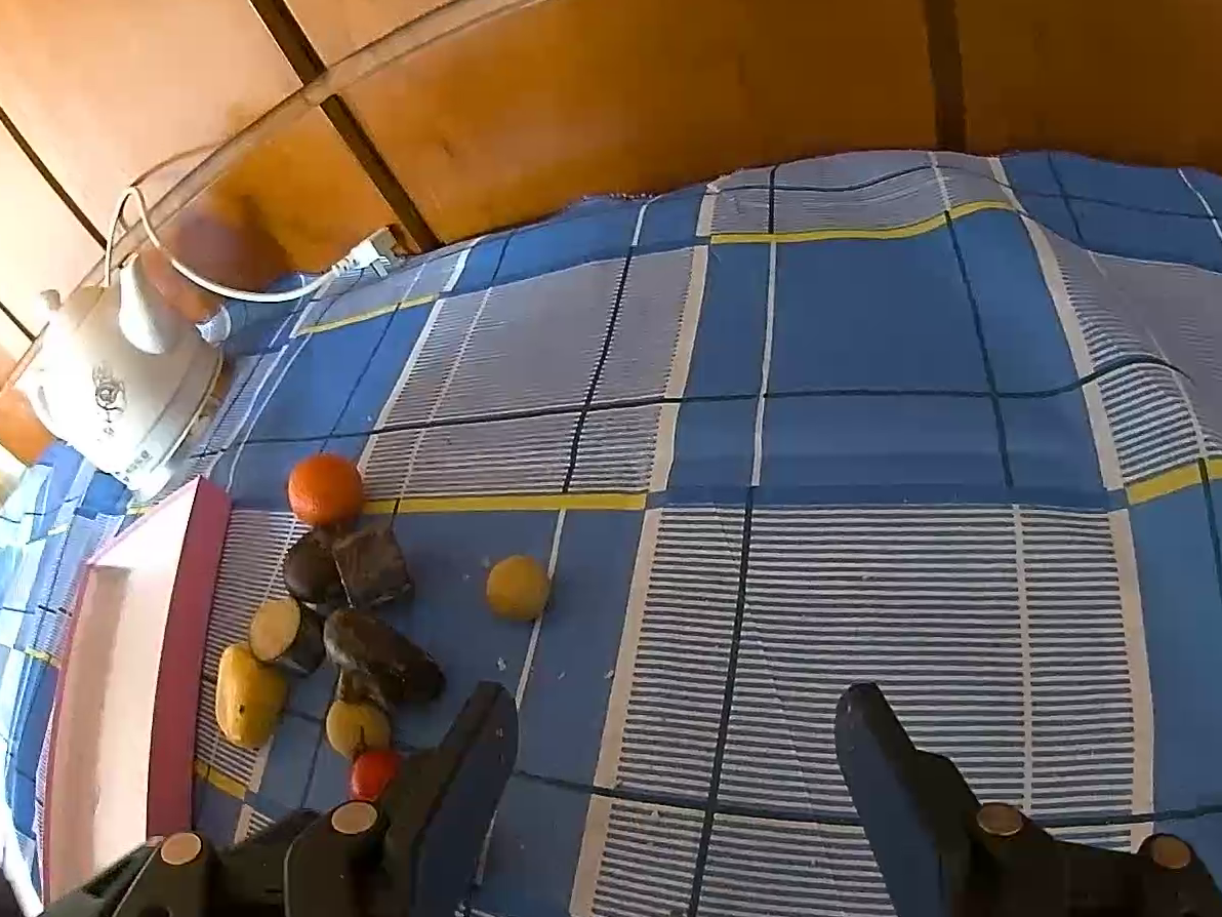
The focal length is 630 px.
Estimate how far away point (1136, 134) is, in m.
0.260
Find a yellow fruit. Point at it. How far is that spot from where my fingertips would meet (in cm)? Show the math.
Where the fingertips would meet: at (680, 696), depth ≈ 12.9 cm
Yellow fruit: at (520, 587), depth ≈ 22.4 cm
Ahead = object depth - fingertip depth = 22.4 - 12.9 = 9.5 cm
Right of the fingertips ≈ -5.7 cm
Down from the fingertips ≈ -1.3 cm
Straight-line distance = sqrt(ahead^2 + right^2 + down^2) = sqrt(9.5^2 + (-5.7)^2 + (-1.3)^2) = 11.2 cm
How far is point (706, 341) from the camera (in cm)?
27.6
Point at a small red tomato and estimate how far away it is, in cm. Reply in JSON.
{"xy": [371, 767], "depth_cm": 19.4}
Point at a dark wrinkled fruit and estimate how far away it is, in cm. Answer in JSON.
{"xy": [360, 642], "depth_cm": 20.3}
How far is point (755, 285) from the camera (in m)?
0.286
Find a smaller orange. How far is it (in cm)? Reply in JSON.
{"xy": [326, 485], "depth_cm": 27.0}
